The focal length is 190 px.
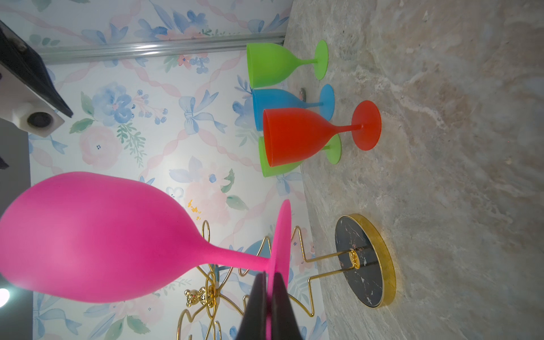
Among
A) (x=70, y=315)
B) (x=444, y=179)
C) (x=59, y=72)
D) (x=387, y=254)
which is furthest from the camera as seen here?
(x=59, y=72)

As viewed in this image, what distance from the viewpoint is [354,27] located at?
0.311 m

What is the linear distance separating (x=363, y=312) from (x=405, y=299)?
155 millimetres

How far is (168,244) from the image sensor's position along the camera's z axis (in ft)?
0.393

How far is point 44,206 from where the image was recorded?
0.113 m

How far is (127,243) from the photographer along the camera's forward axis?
0.111m

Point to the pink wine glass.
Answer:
(97,238)

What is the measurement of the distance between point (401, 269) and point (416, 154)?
0.529 feet

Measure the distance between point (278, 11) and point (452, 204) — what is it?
29.76 inches

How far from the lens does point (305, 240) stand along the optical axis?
2.316ft

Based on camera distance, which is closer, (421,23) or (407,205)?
(421,23)

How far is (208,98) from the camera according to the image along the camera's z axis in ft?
2.440

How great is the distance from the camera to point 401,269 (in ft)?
0.918

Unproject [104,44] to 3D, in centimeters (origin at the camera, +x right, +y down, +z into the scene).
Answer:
(-58.8, -44.2, 68.9)

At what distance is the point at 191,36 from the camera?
71.6 centimetres

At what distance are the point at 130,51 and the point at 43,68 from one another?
2.262 ft

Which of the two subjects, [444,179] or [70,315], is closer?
[444,179]

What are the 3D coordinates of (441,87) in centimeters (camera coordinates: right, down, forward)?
(17.8, -8.4, 19.4)
